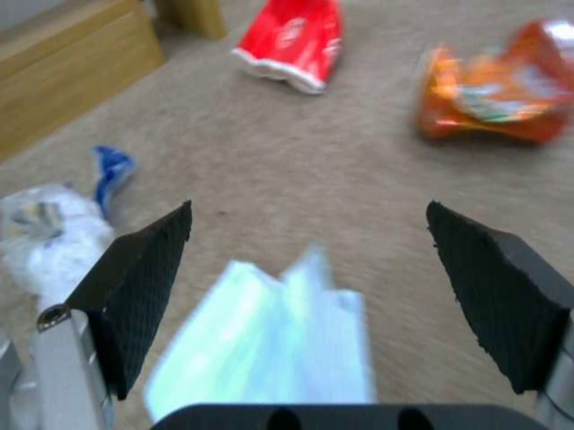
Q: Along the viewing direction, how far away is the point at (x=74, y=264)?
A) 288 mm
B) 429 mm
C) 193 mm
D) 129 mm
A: C
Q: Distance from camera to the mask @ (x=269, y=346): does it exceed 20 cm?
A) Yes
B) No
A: B
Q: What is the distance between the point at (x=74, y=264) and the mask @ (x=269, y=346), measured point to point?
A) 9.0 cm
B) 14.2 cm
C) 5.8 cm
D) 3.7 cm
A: B
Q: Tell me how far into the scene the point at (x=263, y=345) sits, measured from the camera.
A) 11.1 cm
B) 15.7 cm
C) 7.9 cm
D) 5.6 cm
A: B
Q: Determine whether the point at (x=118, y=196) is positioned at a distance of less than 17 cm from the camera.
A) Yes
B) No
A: B
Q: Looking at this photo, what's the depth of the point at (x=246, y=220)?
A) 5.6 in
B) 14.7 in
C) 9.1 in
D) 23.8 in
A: C
